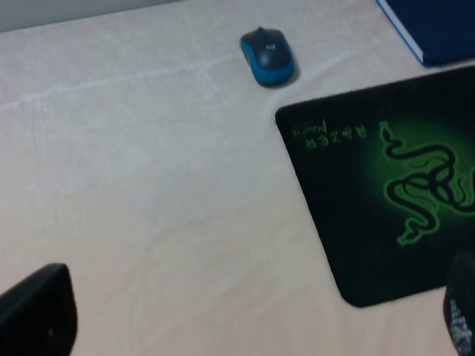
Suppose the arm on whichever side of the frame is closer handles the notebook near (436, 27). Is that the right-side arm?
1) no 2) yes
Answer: 2
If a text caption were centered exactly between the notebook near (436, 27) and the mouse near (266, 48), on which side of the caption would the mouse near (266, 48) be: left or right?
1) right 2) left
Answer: 2
